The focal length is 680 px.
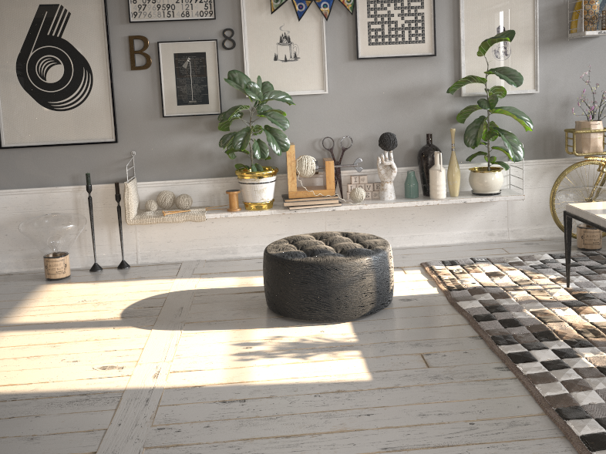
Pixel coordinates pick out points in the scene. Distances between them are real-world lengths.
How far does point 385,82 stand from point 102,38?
6.62 ft

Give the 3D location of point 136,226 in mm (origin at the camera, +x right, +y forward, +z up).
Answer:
(-1196, 4963, 10)

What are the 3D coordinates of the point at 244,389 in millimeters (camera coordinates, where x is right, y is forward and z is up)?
(-240, 2908, -669)

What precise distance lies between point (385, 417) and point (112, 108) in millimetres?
3097

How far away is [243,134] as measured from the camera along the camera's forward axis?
4.47 meters

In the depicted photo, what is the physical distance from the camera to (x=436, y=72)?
4.86m

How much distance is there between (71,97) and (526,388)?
3539 millimetres

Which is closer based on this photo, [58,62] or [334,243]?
[334,243]

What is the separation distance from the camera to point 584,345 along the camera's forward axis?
3100mm

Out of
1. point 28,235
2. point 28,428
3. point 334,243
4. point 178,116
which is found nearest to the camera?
point 28,428

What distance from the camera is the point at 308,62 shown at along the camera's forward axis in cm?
477

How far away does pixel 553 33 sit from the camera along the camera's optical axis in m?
4.84

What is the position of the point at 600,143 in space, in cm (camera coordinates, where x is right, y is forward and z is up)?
(212, 479, 59)

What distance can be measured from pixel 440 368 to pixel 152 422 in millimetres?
1212

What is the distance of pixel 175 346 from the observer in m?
3.41

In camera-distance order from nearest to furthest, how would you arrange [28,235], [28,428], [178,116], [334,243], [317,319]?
[28,428], [317,319], [334,243], [28,235], [178,116]

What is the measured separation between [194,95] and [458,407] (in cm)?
298

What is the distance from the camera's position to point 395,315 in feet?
12.0

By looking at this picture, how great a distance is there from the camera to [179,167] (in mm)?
4894

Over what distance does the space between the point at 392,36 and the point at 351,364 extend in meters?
2.61

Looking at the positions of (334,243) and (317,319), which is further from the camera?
(334,243)

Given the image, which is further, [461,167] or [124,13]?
[461,167]

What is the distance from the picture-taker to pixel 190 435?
2563mm
